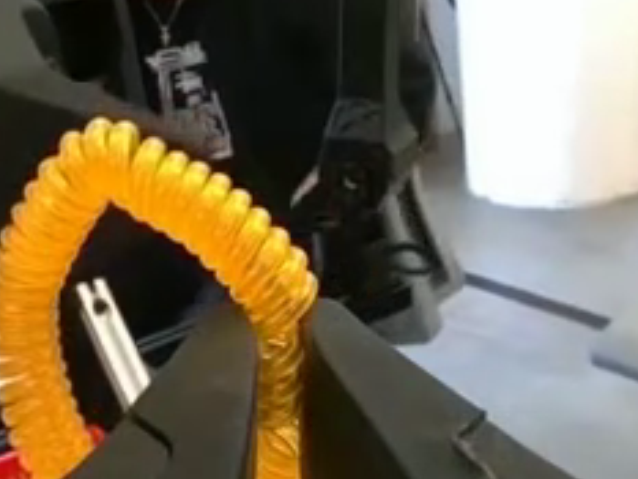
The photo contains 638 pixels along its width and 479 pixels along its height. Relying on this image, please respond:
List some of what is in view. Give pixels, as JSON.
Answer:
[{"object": "orange coiled band", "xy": [130, 307]}]

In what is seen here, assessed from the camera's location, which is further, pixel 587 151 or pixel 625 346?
pixel 587 151

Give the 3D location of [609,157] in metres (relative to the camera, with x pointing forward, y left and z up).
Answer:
(3.158, -0.963, 0.283)

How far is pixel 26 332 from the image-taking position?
0.11 meters

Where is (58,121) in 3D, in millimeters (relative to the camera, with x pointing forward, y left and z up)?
(146, 45, 20)

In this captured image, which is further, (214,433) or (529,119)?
(529,119)

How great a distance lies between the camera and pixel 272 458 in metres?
0.10

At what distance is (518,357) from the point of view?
7.534 feet

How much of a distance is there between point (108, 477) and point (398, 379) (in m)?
0.03

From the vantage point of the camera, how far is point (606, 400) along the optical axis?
208.2 cm

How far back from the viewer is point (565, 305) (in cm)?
254.4

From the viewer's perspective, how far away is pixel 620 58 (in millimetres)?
3049

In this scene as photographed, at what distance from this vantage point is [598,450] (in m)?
1.92

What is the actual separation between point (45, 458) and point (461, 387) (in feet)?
7.00

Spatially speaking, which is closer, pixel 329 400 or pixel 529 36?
pixel 329 400

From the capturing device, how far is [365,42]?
2.160 ft

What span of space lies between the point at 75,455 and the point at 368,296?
616 mm

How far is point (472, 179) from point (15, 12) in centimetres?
325.9
